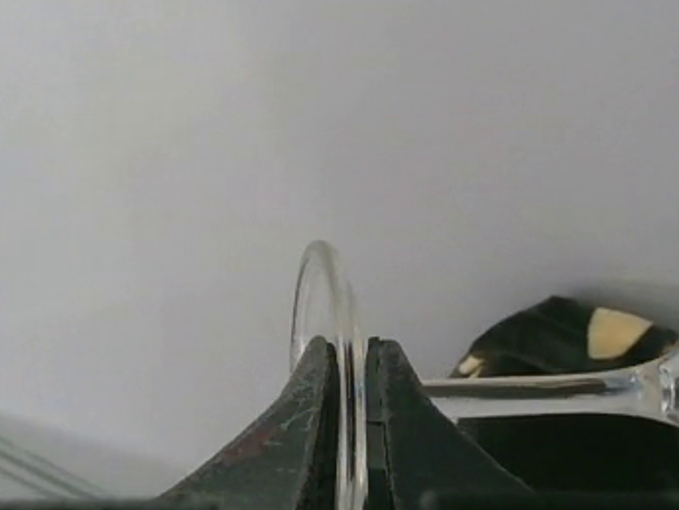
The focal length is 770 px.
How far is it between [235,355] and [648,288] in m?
0.406

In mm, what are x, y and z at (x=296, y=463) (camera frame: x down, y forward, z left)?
(23, 86, 5)

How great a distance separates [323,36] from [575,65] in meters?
0.163

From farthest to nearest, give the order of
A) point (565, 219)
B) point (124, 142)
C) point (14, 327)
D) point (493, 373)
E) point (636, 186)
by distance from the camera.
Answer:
point (14, 327)
point (124, 142)
point (493, 373)
point (565, 219)
point (636, 186)

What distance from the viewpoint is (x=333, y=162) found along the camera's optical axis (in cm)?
57.6

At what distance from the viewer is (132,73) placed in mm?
579

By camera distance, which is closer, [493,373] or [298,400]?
[298,400]

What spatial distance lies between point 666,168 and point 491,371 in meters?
0.201

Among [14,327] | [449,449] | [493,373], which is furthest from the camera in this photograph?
[14,327]

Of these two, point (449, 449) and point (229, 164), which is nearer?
point (449, 449)

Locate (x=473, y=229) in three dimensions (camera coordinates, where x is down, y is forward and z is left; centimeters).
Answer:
(-1.9, 57.3, -10.0)

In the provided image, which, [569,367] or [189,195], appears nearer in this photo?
[569,367]

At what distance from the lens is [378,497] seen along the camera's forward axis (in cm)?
7.8

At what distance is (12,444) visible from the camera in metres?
1.078

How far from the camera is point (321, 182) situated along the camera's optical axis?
59.2 cm

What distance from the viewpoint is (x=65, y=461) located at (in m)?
1.058

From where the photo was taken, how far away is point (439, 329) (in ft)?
2.160

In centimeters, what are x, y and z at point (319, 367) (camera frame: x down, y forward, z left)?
(1.8, 12.4, 0.3)

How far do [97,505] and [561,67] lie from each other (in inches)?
18.59

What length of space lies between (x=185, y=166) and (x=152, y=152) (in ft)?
0.096

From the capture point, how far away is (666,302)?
1.820 ft

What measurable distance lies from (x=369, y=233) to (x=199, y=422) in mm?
387

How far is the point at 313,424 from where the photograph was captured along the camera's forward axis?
0.325ft
